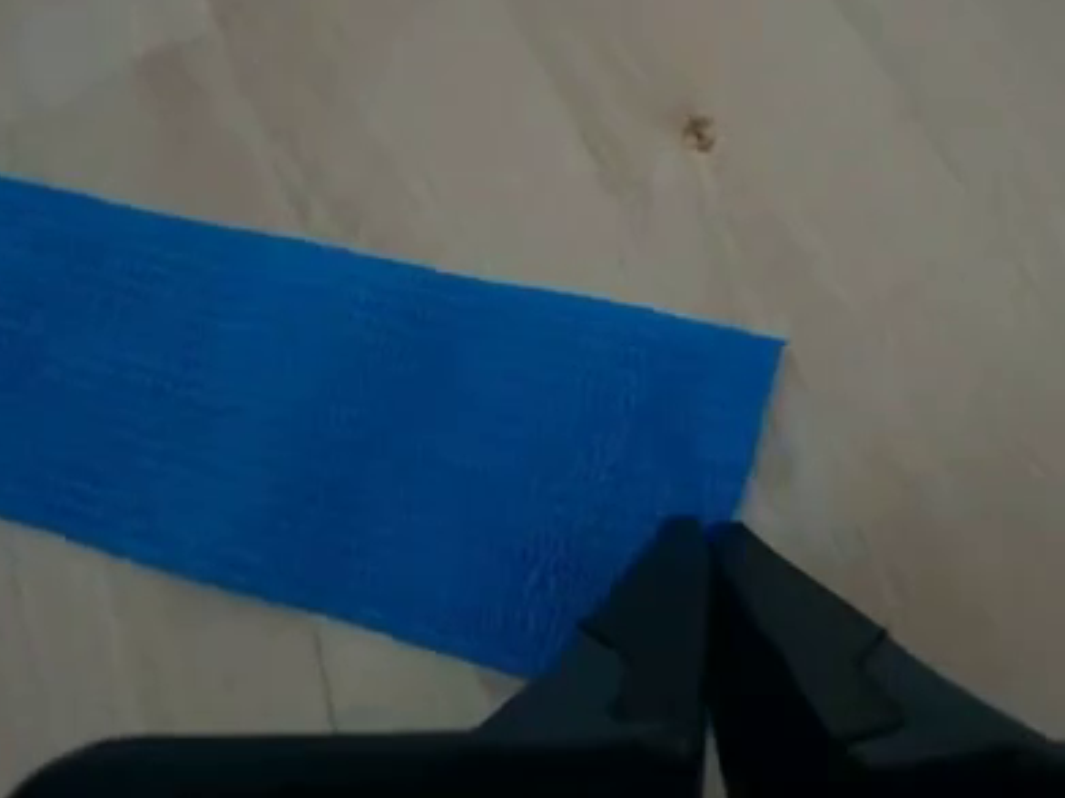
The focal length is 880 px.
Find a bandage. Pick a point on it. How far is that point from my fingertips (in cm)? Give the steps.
Where the fingertips would meet: at (704, 556), depth ≈ 10.9 cm
Bandage: at (230, 428), depth ≈ 12.7 cm
Forward = object depth - fingertip depth = 12.7 - 10.9 = 1.8 cm
Right of the fingertips ≈ -6.7 cm
Down from the fingertips ≈ -1.5 cm
Distance = sqrt(forward^2 + right^2 + down^2) = sqrt(1.8^2 + (-6.7)^2 + (-1.5)^2) = 7.1 cm
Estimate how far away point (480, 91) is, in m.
0.14
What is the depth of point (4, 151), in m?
0.14
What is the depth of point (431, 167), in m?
0.13
